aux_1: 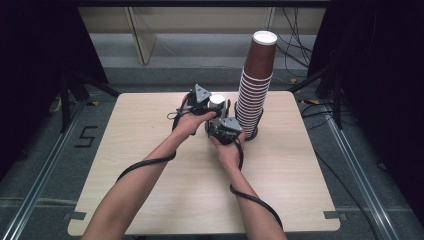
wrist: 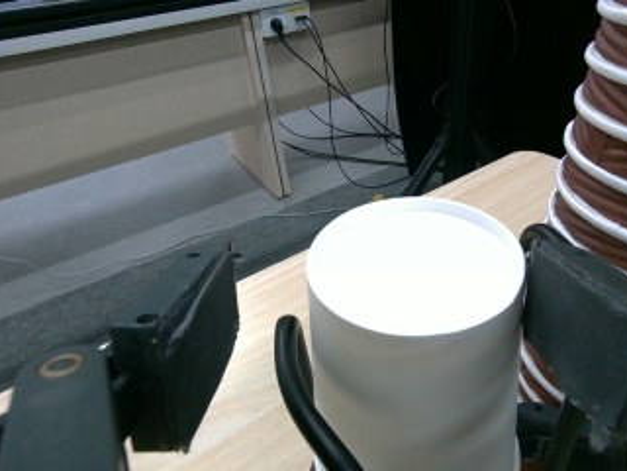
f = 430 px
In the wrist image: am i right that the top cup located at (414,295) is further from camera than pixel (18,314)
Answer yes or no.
no
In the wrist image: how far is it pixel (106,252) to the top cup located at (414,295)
roughly 167.5 cm
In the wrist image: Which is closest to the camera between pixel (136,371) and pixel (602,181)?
pixel (136,371)
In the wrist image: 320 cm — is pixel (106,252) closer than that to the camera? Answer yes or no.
yes
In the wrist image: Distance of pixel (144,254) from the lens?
roughly 153.7 cm
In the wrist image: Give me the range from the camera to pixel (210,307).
roughly 8.9 cm
